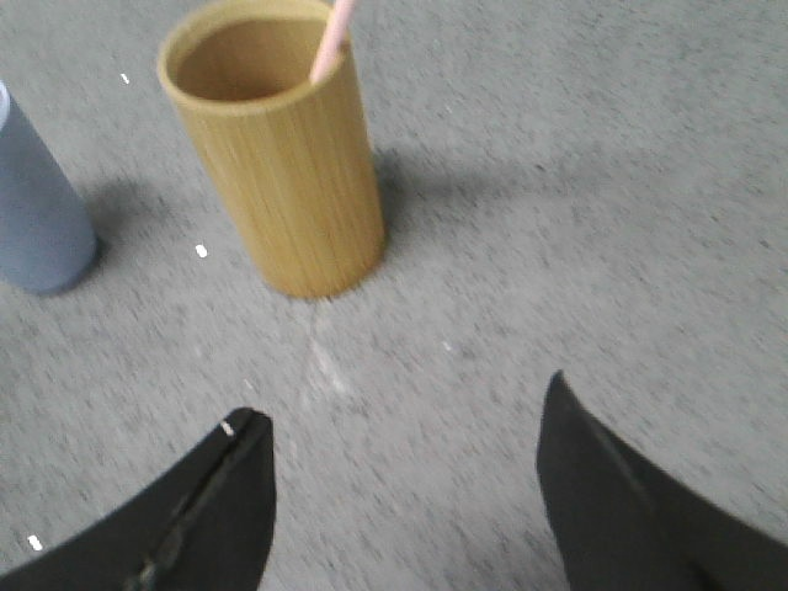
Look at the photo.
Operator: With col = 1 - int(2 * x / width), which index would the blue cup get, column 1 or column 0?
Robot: Column 1
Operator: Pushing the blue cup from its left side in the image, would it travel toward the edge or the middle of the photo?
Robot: The middle
